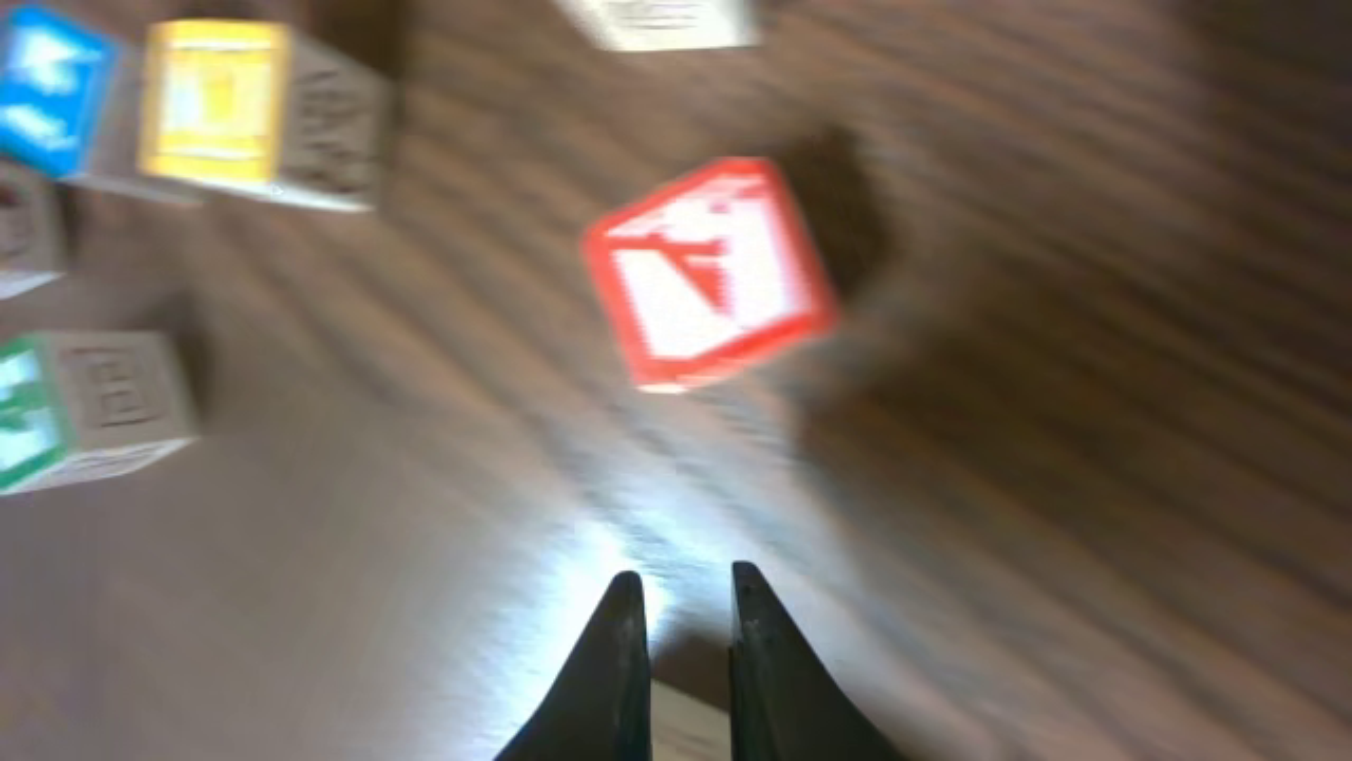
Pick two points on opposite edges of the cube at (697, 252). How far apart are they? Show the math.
True size ≈ 3.0 cm
Opposite edges: (668, 187), (747, 364)
Size in pixels = √((747 - 668)² + (364 - 187)²) = 194 px
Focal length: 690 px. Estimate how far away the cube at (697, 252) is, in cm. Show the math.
Distance = focal length × true size / size in pixels = 690 × 3.0 / 194 = 10.7 cm
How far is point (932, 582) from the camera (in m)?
0.125
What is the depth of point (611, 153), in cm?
14.0
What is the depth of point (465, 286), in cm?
15.0
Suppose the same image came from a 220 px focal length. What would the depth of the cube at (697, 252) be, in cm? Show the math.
Distance = focal length × true size / size in pixels = 220 × 3.0 / 194 = 3.4 cm
